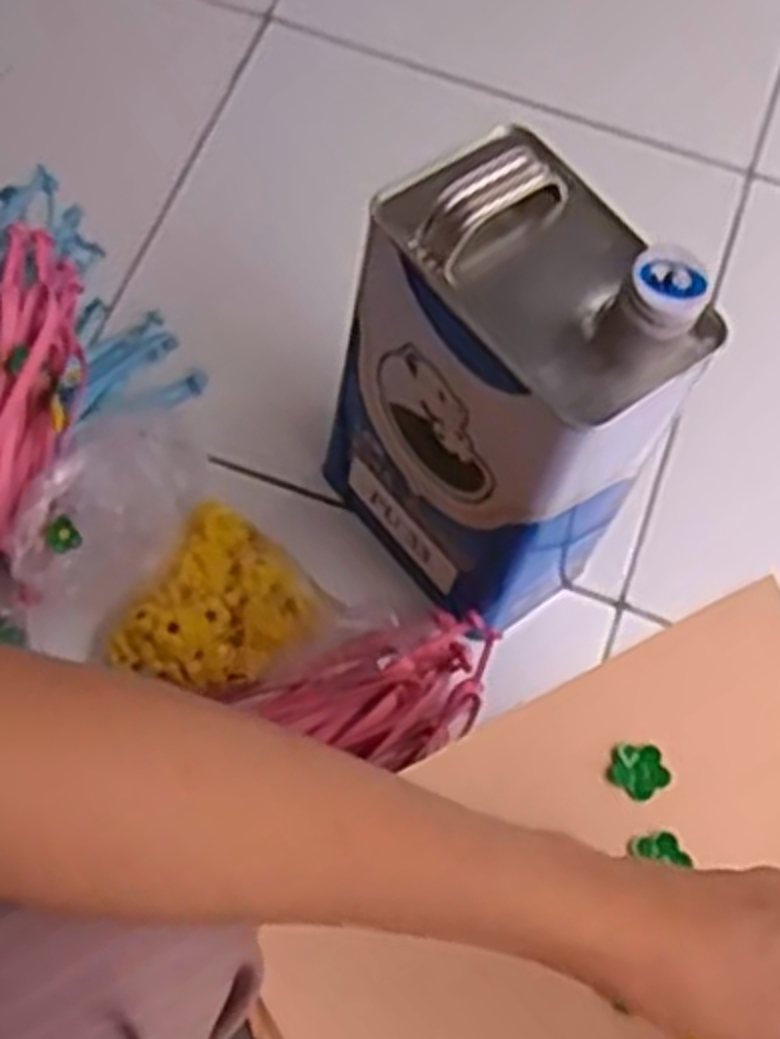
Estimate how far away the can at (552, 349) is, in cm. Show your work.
Edges: (693, 258), (426, 593)
Actual size ≈ 24.2 cm
Size in pixels = √((693 − 426)² + (593 − 258)²) = 428 px
Focal length ≈ 1230 px
Distance from the camera = focal length × actual size / size in pixels = 1230 × 24.2 / 428 = 69.5 cm
